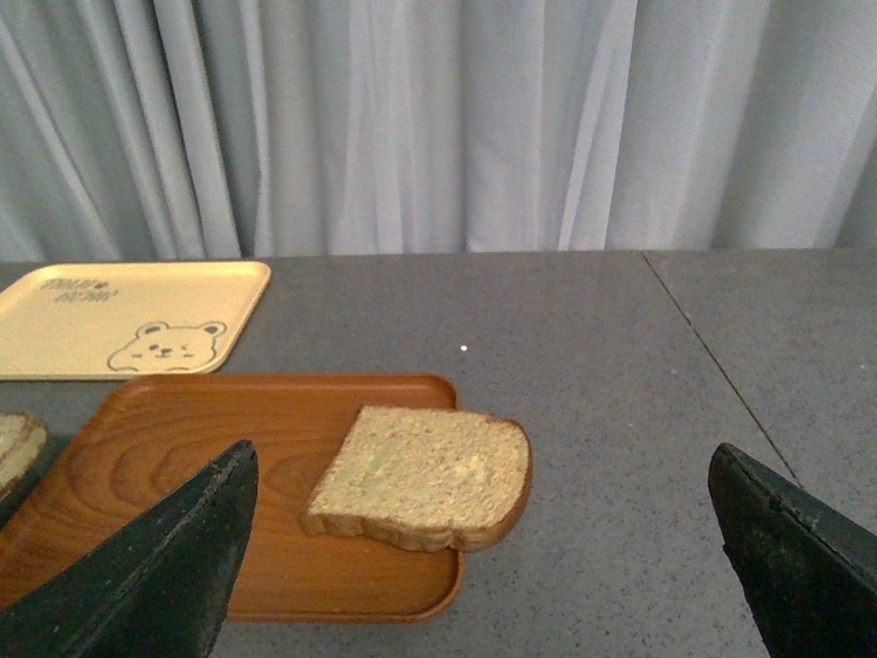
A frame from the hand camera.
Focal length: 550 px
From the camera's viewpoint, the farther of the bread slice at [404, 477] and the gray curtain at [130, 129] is the gray curtain.
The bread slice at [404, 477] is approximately 141 mm in width.
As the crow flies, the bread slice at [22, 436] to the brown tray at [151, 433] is 96 mm.
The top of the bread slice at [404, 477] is 38 mm above the table.
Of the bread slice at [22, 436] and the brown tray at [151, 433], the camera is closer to the bread slice.
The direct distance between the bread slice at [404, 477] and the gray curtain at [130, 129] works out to 536 mm.
